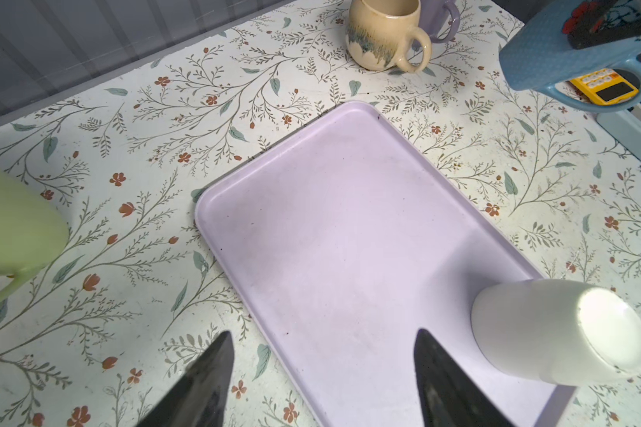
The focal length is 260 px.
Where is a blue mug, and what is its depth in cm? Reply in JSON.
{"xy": [539, 60], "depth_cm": 25.8}
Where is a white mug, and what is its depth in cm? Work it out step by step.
Position in the image: (560, 332)
Opposite edges: (555, 383), (565, 280)
Size in pixels = sqrt((565 - 555)^2 + (383 - 280)^2) = 103 px
Actual size: about 7.8 cm
Distance = focal length * actual size / size in pixels = 260 * 7.8 / 103 = 19.7 cm
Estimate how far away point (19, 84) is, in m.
0.338
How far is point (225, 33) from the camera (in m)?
0.417
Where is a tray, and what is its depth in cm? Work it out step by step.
Position in the image: (358, 252)
Opposite edges: (284, 366), (499, 232)
Size in pixels = sqrt((499 - 284)^2 + (366 - 232)^2) = 253 px
Actual size: about 27.6 cm
Distance = focal length * actual size / size in pixels = 260 * 27.6 / 253 = 28.4 cm
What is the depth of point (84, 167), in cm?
30.6
